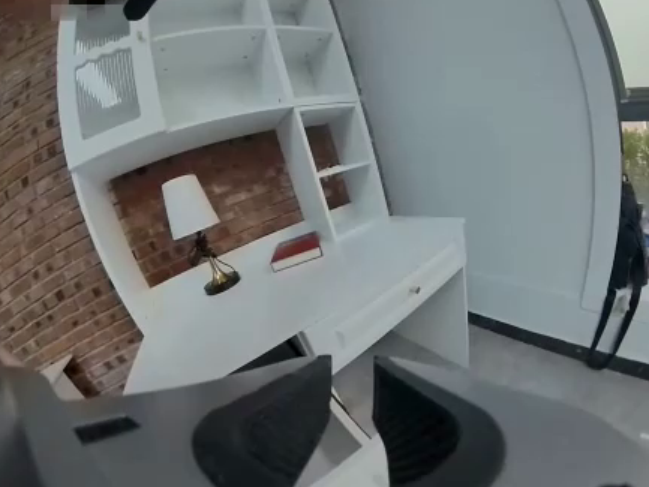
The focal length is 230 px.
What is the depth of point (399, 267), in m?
0.57
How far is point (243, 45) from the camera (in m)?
0.64
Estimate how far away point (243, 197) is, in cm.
93.0
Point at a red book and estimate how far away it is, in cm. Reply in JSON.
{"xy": [305, 247], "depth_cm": 76.7}
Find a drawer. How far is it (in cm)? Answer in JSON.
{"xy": [346, 333], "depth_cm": 48.0}
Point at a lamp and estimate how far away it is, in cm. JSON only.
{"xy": [191, 213], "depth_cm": 59.7}
